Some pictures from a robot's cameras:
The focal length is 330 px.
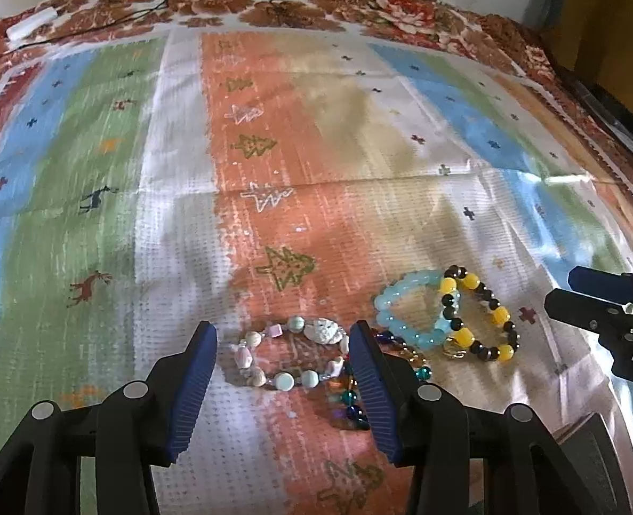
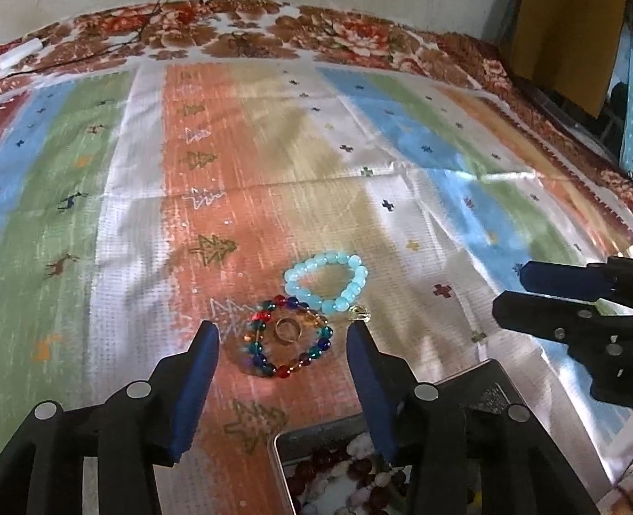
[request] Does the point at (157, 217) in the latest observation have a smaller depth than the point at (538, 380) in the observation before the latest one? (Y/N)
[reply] N
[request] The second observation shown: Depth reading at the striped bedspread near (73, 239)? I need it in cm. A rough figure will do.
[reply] 24 centimetres
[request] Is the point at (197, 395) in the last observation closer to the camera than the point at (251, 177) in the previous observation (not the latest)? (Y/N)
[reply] Y
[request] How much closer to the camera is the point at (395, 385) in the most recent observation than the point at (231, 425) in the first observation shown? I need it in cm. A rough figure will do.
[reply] 7 centimetres
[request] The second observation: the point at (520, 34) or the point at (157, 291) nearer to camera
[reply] the point at (157, 291)
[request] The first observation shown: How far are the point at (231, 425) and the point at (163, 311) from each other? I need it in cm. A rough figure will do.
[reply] 8 centimetres
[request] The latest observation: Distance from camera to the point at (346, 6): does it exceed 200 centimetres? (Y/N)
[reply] N
